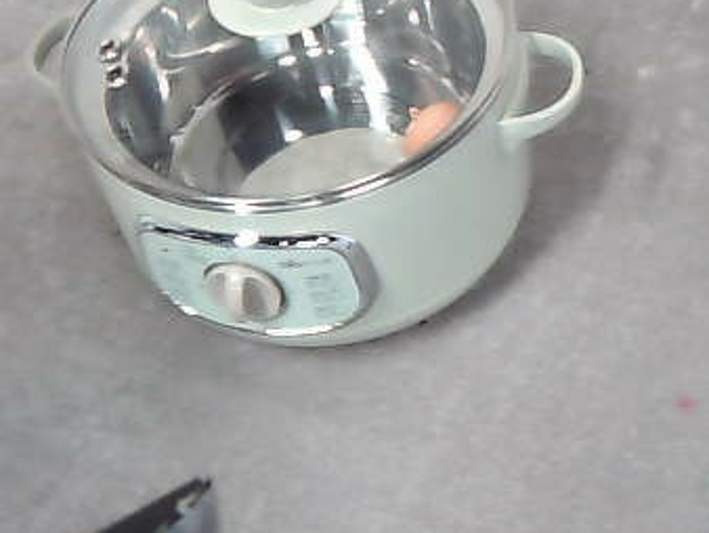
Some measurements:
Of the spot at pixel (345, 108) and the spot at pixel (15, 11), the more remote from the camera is the spot at pixel (15, 11).
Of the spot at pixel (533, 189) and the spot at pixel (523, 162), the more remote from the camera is the spot at pixel (533, 189).
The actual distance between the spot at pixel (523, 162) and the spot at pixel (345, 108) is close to 0.154 metres.
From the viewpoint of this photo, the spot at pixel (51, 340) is 0.589 metres away.
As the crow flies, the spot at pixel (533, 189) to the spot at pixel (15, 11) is 0.442 metres.
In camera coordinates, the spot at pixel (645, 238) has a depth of 0.562 metres.
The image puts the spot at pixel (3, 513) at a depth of 0.524 metres.
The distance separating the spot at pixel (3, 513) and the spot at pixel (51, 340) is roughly 0.108 metres.
